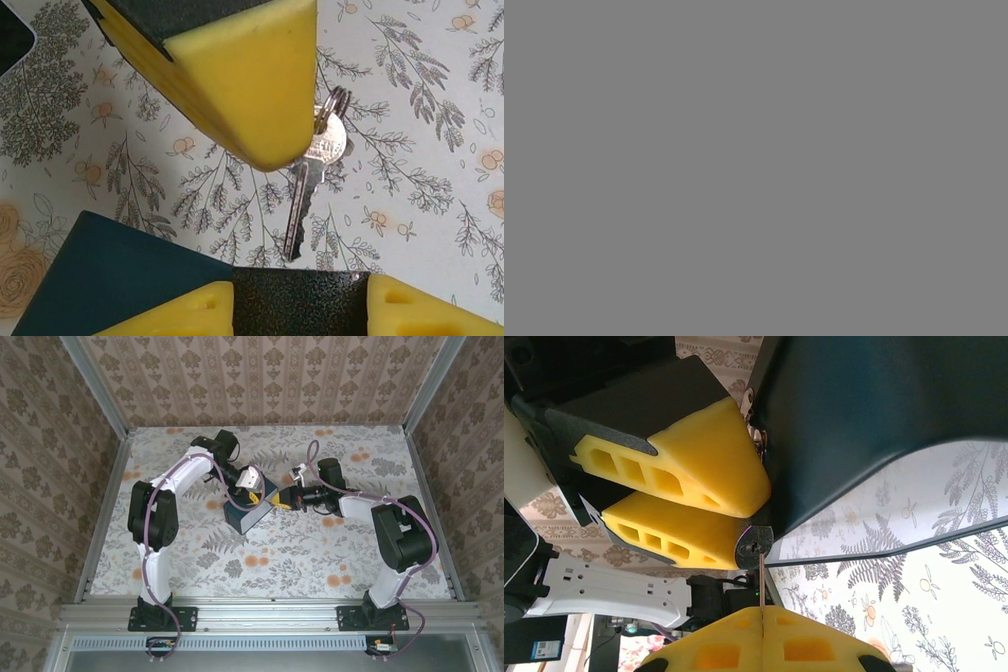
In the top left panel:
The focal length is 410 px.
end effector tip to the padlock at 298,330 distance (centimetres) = 1
